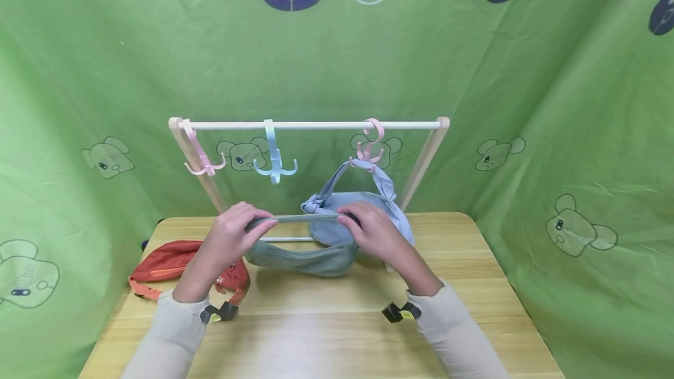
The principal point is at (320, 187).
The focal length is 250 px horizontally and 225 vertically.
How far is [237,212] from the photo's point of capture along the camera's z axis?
15.44 inches

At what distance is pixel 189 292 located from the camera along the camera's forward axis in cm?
36.3

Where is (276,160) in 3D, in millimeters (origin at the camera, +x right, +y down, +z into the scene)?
(-82, -56, 469)

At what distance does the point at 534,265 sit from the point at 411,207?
1.079 ft

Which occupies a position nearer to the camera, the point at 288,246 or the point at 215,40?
the point at 215,40

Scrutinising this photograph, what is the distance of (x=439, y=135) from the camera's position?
41.6cm

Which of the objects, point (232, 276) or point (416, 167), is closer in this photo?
point (416, 167)

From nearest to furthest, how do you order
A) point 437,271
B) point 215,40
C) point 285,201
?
point 215,40 < point 437,271 < point 285,201

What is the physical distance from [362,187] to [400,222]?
0.22 m

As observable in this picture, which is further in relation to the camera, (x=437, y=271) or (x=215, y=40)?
(x=437, y=271)

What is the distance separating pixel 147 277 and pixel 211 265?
1.312 ft

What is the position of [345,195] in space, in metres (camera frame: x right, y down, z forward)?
(0.057, 0.021, 0.614)

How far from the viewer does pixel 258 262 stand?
558mm

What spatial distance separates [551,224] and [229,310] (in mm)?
647

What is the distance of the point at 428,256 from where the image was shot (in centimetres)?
72.1

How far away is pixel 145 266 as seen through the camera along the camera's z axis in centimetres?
66.4

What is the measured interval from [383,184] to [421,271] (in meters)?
0.19

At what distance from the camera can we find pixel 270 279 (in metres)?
0.68

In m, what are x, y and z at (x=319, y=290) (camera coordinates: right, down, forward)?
(-0.003, 0.289, 0.650)

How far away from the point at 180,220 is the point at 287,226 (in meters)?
0.33

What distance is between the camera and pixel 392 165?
650 mm

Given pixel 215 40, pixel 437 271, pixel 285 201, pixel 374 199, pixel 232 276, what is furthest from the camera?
pixel 285 201

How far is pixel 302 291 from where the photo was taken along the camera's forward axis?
0.65 metres
